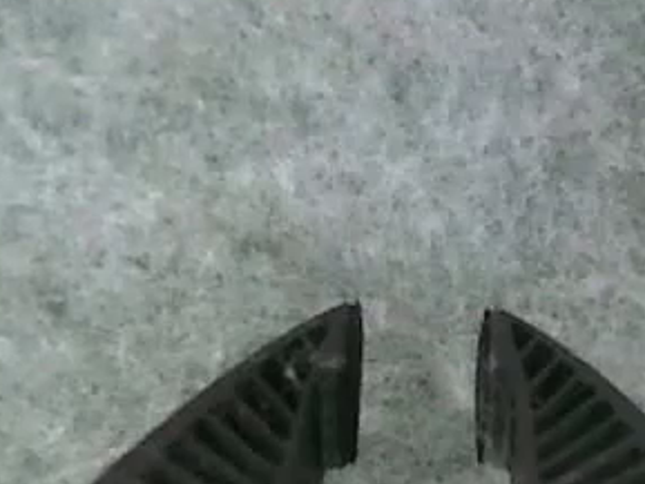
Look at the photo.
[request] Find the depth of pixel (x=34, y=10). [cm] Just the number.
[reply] 13.4
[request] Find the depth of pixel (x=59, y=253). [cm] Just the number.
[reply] 13.6
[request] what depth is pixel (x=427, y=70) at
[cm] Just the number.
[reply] 13.9
